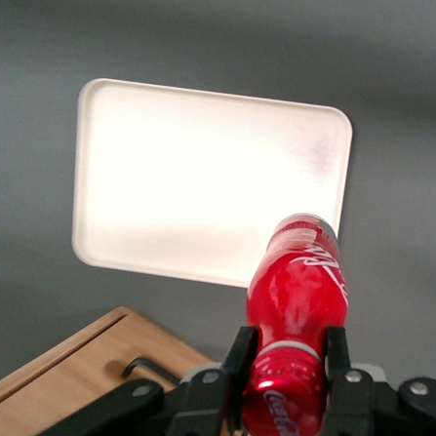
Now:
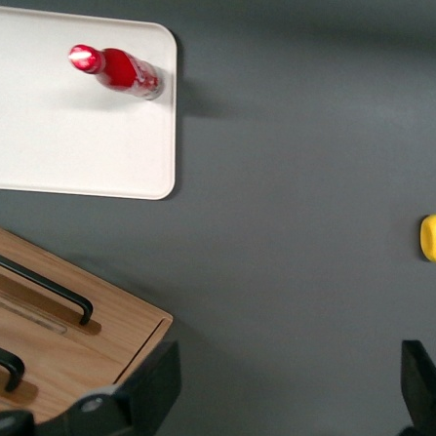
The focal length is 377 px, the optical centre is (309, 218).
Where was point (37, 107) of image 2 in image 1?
[193, 189]
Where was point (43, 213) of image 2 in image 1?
[183, 300]
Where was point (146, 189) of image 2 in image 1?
hidden
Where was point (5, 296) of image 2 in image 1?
hidden
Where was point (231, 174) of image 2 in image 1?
[393, 271]
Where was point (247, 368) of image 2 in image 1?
out of view
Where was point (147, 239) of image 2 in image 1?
hidden
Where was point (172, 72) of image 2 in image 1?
[341, 159]
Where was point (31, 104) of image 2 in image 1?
[187, 186]
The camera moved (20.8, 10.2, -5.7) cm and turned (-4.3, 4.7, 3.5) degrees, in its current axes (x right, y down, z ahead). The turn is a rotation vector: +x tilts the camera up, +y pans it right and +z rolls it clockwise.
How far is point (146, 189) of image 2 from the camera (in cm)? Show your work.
Same point in image 1: hidden, so can't triangulate
Estimated depth ≈ 61.0 cm
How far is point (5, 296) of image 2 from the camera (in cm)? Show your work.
Same point in image 1: hidden, so can't triangulate
Estimated depth ≈ 48.4 cm
